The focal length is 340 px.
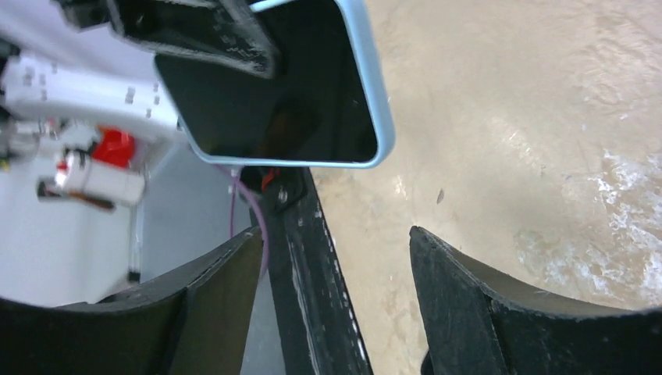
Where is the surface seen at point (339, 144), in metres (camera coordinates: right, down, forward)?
(0.001, -0.021, 0.151)

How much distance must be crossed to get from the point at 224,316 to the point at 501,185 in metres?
0.27

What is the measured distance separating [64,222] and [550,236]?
286.8 cm

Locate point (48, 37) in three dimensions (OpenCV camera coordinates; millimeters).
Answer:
(-466, -248, 539)

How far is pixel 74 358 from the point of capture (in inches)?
1.94

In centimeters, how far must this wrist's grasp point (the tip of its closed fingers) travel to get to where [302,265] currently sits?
28.8

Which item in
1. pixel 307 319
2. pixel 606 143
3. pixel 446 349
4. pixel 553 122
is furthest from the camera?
pixel 307 319

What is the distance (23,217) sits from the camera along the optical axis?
2.14 m

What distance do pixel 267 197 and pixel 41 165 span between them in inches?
106.48

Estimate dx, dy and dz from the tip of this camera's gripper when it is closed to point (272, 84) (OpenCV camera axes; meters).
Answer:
(-0.027, -0.074, 0.004)

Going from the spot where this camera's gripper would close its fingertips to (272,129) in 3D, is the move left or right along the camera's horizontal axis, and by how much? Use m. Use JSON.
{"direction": "left", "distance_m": 0.031}

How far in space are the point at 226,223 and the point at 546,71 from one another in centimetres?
48.4

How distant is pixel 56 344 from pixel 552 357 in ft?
0.24

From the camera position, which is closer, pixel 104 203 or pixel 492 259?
pixel 492 259

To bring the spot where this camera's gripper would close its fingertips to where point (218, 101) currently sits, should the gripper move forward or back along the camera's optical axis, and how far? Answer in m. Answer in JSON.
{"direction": "forward", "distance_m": 0.030}

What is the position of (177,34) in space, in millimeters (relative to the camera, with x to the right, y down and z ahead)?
(-74, -73, 157)

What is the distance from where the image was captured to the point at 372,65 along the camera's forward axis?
0.12 meters

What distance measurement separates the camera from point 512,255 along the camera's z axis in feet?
0.91

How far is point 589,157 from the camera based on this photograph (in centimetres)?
26.1

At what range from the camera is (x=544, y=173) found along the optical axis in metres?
0.28

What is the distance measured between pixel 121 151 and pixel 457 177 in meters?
1.15

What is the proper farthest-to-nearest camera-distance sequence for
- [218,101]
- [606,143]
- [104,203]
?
[104,203] → [606,143] → [218,101]

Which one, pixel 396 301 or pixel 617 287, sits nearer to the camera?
pixel 617 287

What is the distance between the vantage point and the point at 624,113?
25.5 cm

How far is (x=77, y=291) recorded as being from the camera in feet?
6.97

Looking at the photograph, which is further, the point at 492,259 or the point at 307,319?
the point at 307,319

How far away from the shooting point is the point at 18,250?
2.03m
